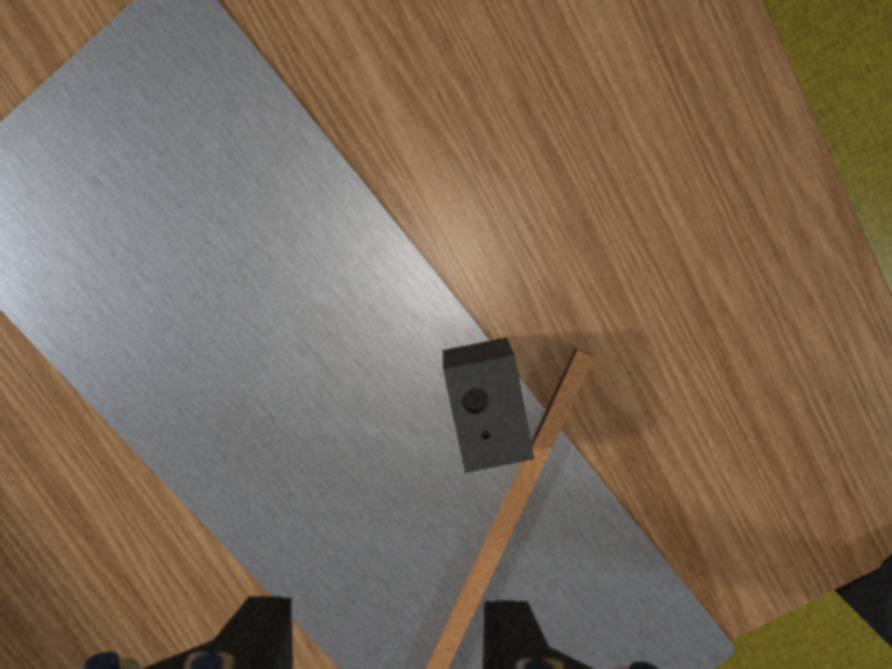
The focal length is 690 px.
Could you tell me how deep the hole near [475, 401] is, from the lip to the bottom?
1 centimetre

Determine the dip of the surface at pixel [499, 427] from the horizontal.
0 degrees

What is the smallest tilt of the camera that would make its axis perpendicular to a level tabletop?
12 degrees

